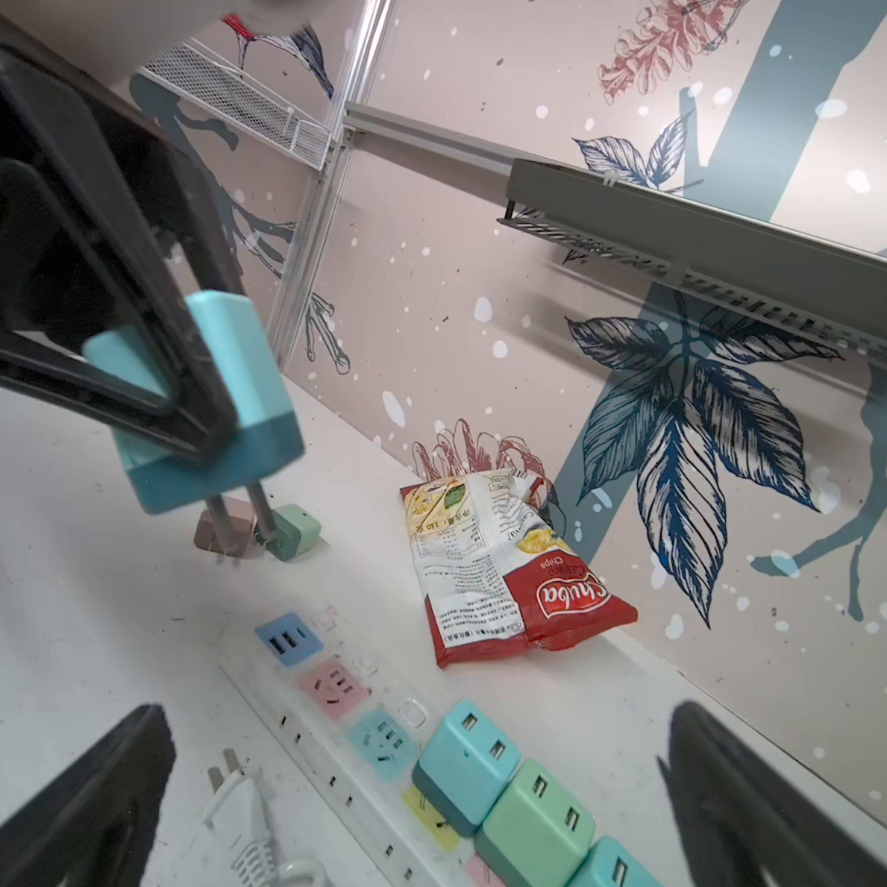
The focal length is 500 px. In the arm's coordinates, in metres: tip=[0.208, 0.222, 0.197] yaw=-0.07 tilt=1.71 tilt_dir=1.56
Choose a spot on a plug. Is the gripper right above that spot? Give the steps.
Plug: at (468, 762)
Spot straight below the gripper: below the picture
Offset right in the picture ≈ 0.080 m
Offset up in the picture ≈ 0.118 m
Picture right, in the arm's axes = (cos(yaw), sin(yaw)) = (cos(-0.07), sin(-0.07)) = (0.998, -0.070)
Picture up, in the arm's axes = (-sin(yaw), cos(yaw)) = (0.070, 0.998)
Move = offset right * picture right + offset up * picture up = 0.080 * (0.998, -0.070) + 0.118 * (0.070, 0.998) = (0.088, 0.112) m
Goal = tip + move = (0.208, 0.222) + (0.088, 0.112) = (0.296, 0.334) m
Length of the move = sqrt(0.088^2 + 0.112^2) = 0.142 m
Lined up (within 0.02 m)? 0.142 >= 0.02, so no
